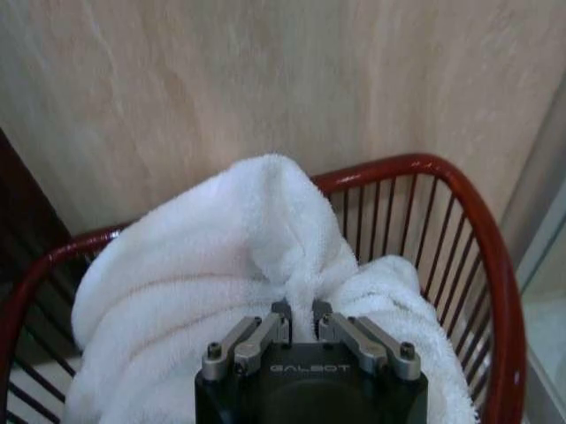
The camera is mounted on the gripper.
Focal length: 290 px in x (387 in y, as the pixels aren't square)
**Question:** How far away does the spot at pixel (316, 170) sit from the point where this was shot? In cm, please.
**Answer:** 28.4 cm

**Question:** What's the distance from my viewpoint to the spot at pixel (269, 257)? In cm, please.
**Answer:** 20.9 cm

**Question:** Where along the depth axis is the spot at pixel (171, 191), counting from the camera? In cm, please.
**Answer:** 27.9 cm

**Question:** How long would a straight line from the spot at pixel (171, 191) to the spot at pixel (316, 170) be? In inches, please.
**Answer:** 5.6 in

